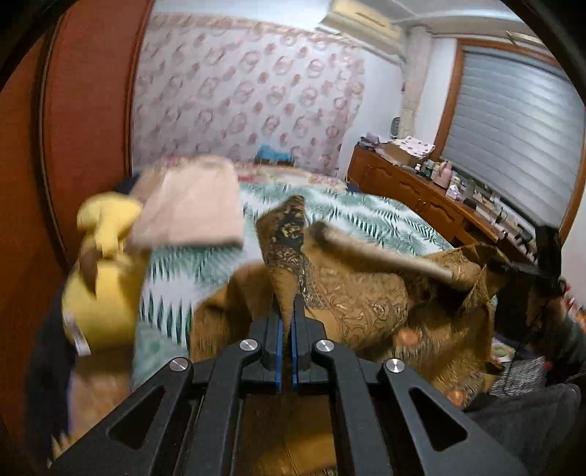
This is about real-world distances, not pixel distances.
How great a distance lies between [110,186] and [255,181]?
81.9 centimetres

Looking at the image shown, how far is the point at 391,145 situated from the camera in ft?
6.003

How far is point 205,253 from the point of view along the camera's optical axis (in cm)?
28.7

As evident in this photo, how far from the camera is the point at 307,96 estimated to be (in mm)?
1834

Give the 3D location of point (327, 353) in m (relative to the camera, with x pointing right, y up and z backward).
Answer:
(0.013, -0.036, -0.069)

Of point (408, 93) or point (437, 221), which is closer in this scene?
point (437, 221)

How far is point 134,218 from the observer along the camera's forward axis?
0.415m

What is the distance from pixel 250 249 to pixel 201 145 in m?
1.959

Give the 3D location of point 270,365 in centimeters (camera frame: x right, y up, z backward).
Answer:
(-0.6, -4.0, -6.7)

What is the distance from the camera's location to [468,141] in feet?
4.485

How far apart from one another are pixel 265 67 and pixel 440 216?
1.937m

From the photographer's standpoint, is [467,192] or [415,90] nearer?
[467,192]

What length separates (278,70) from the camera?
63.92 inches

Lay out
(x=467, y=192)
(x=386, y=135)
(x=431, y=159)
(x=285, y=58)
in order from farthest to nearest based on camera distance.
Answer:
(x=386, y=135) → (x=431, y=159) → (x=285, y=58) → (x=467, y=192)

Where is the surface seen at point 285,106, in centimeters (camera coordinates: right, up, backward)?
(-2.6, 132.1, -186.3)

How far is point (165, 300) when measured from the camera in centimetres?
21.7

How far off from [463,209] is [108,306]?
70.95 inches

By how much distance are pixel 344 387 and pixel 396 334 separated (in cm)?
11.5

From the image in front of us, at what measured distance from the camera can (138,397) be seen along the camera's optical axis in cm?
4.2

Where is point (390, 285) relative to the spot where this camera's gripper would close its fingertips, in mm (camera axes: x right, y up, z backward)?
(85, 2, -39)

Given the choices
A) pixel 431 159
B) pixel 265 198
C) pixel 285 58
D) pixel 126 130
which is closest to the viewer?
pixel 265 198

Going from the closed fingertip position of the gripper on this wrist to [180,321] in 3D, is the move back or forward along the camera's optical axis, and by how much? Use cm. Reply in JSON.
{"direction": "forward", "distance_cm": 7.0}

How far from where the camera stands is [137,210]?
17.05 inches

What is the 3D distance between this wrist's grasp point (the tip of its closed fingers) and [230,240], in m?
0.198

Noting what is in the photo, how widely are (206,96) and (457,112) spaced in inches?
92.04

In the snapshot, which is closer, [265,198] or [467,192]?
[265,198]

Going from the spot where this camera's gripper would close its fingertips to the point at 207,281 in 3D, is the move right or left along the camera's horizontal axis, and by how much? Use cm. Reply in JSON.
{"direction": "left", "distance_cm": 9.3}
